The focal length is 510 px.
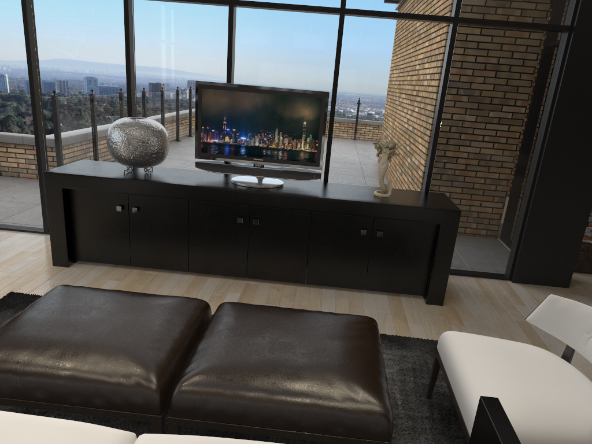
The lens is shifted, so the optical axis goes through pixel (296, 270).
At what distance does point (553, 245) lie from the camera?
433cm

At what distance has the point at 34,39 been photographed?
4.19 m

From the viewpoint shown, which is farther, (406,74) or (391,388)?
(406,74)

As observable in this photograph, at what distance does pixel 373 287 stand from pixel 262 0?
93.6 inches

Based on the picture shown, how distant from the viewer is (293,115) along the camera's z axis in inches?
148

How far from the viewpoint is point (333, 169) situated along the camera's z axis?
4.35 metres

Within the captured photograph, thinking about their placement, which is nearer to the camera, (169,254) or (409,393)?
(409,393)

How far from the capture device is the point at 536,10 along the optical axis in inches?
151

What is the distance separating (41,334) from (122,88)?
2.86 meters

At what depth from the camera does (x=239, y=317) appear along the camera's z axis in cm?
234

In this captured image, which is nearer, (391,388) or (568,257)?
(391,388)

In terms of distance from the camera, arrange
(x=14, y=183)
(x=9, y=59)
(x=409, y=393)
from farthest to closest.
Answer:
1. (x=14, y=183)
2. (x=9, y=59)
3. (x=409, y=393)

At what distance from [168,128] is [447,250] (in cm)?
251

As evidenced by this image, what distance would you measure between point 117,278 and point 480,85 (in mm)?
3203

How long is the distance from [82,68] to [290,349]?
341cm

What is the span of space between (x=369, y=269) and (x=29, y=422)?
278 centimetres

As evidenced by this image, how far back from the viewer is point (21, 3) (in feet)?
13.4

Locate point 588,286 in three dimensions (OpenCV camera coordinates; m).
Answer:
(2.60, 0.14, 4.54)

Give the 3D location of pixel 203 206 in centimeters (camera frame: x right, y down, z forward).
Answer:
(-69, -49, 383)

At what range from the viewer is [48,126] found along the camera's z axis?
14.5 ft

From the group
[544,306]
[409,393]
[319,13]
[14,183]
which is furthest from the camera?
[14,183]

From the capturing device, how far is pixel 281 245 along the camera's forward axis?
389 centimetres

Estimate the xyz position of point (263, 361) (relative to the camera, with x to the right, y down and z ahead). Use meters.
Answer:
(-0.13, 0.35, 1.99)
